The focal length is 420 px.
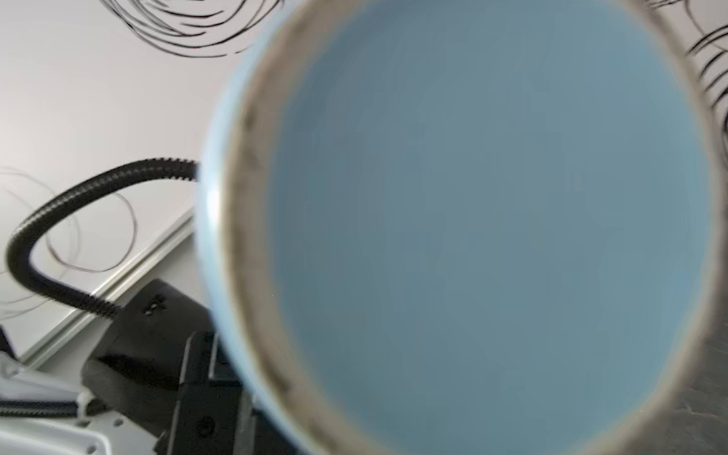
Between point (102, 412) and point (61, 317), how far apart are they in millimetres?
457

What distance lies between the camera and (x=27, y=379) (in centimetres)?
32.5

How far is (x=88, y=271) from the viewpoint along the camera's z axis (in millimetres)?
672

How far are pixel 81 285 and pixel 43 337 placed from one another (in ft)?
0.26

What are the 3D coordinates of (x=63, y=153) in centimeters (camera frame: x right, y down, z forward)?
(-43.9, -10.6, 63.7)

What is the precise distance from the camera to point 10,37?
596 mm

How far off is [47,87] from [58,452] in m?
0.53

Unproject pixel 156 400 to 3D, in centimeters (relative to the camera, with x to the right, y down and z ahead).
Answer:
(-10.3, 8.0, 22.8)

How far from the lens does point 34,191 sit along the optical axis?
637 mm

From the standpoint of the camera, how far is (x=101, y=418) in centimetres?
29.7

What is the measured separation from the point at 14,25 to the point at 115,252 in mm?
330

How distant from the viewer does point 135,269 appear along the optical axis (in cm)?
67.7

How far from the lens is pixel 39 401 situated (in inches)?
12.19

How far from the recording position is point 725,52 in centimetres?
43.9

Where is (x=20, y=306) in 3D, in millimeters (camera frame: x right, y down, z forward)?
(-494, 102, 653)

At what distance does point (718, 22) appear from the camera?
424mm
